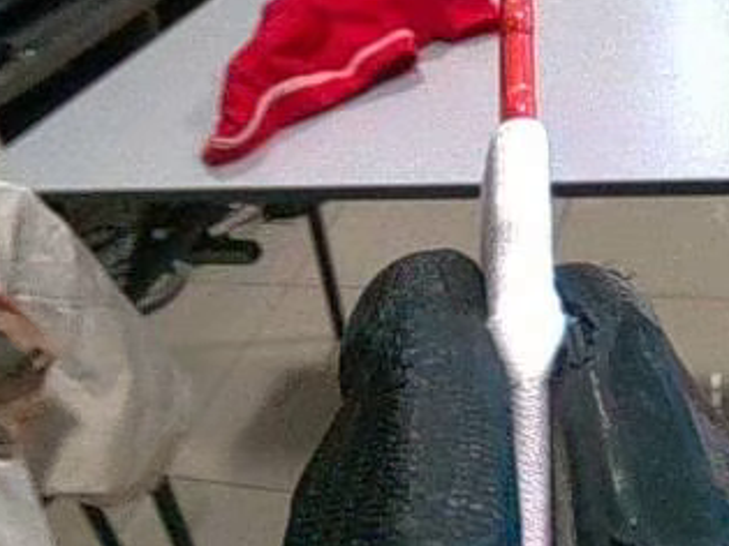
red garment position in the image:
column 332, row 47
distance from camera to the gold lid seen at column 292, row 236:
Not found.
